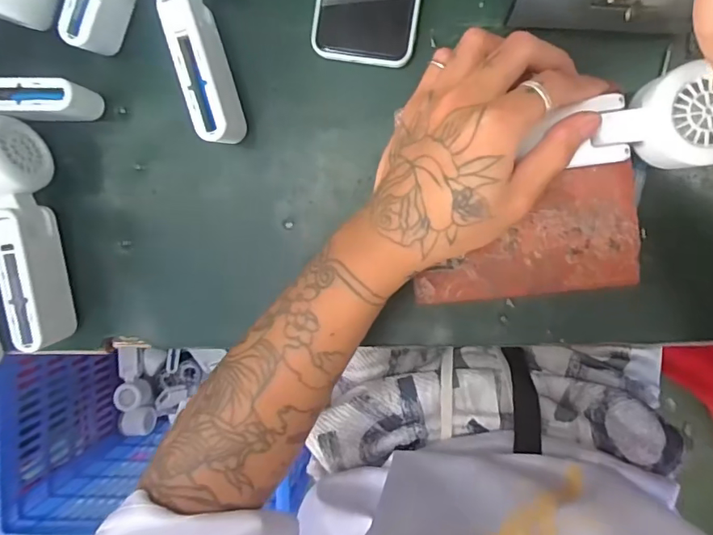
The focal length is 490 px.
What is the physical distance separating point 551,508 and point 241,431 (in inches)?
7.89

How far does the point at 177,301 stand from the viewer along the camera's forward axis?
438mm

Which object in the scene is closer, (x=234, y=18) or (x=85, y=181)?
(x=234, y=18)

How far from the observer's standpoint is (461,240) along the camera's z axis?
265 mm

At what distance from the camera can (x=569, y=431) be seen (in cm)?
46.5

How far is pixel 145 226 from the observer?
0.40 metres

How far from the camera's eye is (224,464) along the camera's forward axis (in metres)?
0.31

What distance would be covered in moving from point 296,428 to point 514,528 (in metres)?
0.16

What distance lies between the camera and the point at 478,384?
497 millimetres

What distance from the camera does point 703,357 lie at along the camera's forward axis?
2.759ft

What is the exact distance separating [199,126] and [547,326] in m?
0.28

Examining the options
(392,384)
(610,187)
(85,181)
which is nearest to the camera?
(610,187)

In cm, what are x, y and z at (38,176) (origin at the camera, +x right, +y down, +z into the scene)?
(-23.1, -6.9, 37.4)

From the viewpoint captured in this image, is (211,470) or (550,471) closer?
(211,470)

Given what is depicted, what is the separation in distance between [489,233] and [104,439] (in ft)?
3.47

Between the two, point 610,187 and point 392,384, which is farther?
point 392,384

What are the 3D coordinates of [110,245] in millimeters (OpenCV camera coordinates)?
(-190, -20, 401)

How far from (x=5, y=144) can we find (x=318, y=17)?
0.23m

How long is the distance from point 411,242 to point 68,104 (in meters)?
0.26

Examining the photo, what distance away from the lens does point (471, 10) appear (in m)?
0.33

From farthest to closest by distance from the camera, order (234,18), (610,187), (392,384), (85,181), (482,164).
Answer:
1. (392,384)
2. (85,181)
3. (234,18)
4. (610,187)
5. (482,164)

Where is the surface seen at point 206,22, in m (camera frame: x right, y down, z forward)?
(-0.105, -0.174, 0.342)

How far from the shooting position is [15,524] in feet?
2.82
